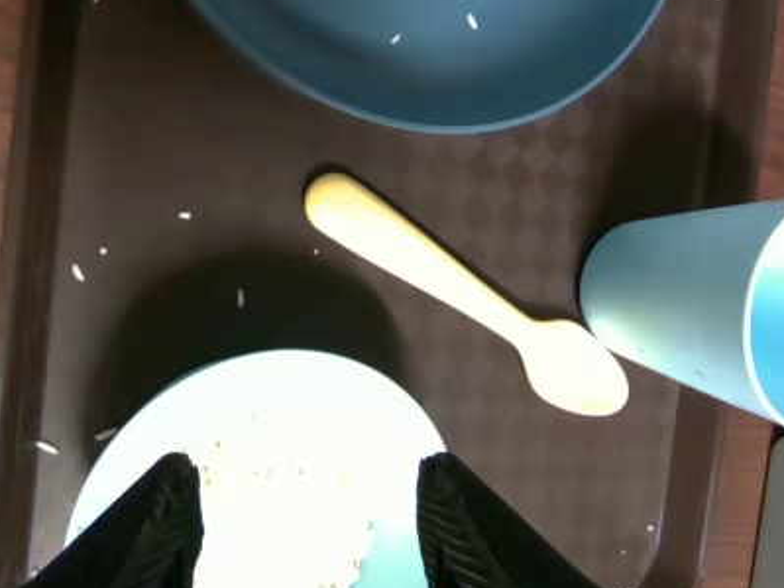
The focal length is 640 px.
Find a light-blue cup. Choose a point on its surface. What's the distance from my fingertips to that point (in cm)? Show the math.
Where the fingertips would meet: pixel (297, 487), depth ≈ 9.5 cm
Light-blue cup: pixel (781, 337), depth ≈ 23.5 cm
Ahead = object depth - fingertip depth = 23.5 - 9.5 = 14.0 cm
Right of the fingertips ≈ 17.8 cm
Down from the fingertips ≈ -0.5 cm
Straight-line distance = √(ahead² + right² + down²) = √(14.0² + 17.8² + (-0.5)²) = 22.7 cm
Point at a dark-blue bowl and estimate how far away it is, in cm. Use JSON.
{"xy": [445, 16], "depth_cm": 24.0}
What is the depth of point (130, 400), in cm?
21.6
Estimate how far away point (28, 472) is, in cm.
20.7
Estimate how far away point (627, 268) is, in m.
0.242
